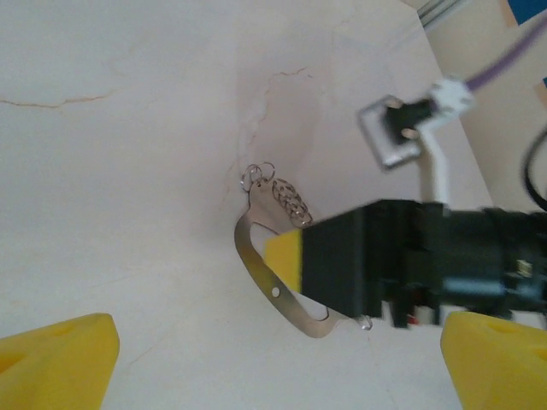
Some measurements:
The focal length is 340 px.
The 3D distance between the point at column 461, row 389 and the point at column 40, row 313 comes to 0.188 meters.
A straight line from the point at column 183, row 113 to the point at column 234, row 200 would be 0.078 meters long.
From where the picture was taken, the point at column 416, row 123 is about 0.185 meters away.
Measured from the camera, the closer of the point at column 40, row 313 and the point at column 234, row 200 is the point at column 40, row 313.
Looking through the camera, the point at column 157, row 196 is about 0.227 meters away.
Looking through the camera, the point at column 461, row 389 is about 0.086 meters away.
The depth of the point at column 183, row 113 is 0.261 meters.
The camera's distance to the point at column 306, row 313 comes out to 0.272 meters.
